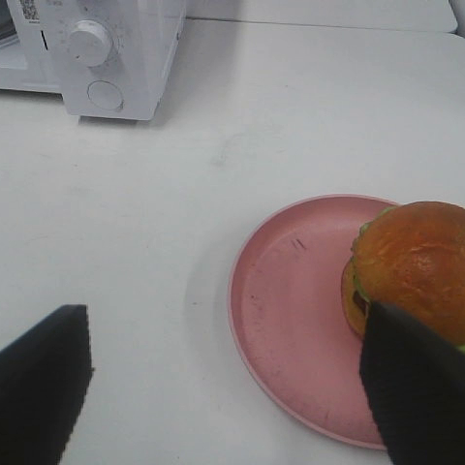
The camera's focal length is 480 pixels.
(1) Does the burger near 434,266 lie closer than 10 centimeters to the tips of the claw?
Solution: no
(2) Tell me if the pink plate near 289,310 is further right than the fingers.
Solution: yes
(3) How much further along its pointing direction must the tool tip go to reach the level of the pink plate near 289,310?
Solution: 23.5 centimeters more.
